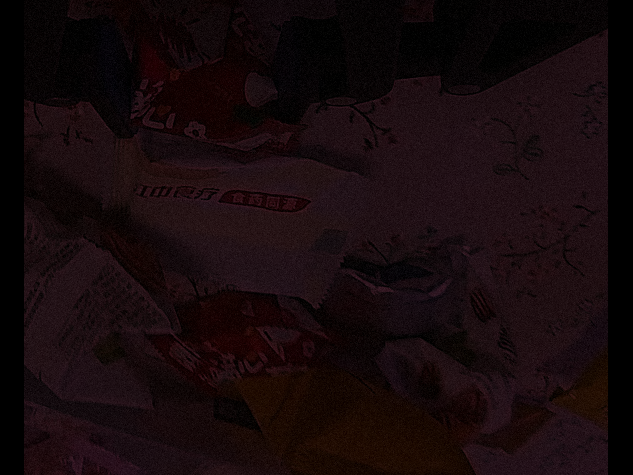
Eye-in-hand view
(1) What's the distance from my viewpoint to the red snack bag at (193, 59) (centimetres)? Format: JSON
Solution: {"value_cm": 11.6}
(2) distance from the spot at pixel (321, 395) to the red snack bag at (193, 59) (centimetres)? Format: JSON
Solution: {"value_cm": 12.4}
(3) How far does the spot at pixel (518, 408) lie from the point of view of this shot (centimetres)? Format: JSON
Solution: {"value_cm": 27.7}
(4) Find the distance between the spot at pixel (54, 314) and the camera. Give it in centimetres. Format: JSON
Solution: {"value_cm": 16.5}
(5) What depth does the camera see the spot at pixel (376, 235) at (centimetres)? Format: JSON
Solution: {"value_cm": 21.6}
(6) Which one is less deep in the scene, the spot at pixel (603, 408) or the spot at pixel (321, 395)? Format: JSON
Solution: {"value": "spot at pixel (321, 395)"}
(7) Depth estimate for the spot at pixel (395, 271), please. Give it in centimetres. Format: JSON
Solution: {"value_cm": 21.9}
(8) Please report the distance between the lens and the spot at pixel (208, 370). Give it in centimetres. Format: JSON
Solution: {"value_cm": 21.9}
